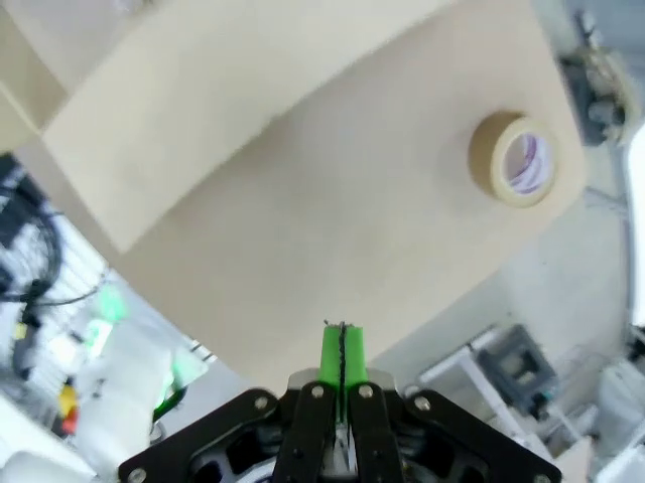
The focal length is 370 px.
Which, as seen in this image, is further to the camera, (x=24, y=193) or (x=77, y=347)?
(x=77, y=347)

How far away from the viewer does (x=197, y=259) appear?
390mm

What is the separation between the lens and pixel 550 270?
5.672ft

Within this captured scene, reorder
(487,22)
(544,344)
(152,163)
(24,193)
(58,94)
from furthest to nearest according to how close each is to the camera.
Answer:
(544,344)
(24,193)
(487,22)
(58,94)
(152,163)

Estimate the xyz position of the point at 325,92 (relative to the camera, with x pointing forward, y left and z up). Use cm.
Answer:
(34.3, -0.2, 15.9)

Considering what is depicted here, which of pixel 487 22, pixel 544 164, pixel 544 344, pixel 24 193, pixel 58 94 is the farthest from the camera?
pixel 544 344

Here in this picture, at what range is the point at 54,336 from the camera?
1.762ft

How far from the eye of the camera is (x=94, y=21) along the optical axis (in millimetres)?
258

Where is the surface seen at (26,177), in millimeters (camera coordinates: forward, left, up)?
(417, 449, 111)

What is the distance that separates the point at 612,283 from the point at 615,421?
1439 mm

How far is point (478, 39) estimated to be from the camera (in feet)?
1.125

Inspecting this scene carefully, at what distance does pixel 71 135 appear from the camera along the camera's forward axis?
208 mm

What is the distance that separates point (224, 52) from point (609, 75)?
1.231 metres

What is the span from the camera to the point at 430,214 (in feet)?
1.404

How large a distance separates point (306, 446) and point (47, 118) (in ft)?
1.032

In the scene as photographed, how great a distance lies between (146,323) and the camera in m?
0.563

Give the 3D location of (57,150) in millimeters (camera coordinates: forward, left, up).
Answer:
(210, 193, 73)

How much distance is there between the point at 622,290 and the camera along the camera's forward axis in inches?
79.02

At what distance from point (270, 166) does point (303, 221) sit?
0.072 m

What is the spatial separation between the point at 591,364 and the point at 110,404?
3.235m

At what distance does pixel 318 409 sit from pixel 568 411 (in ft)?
12.101

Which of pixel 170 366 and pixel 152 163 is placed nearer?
pixel 152 163

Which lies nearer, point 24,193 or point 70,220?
point 70,220
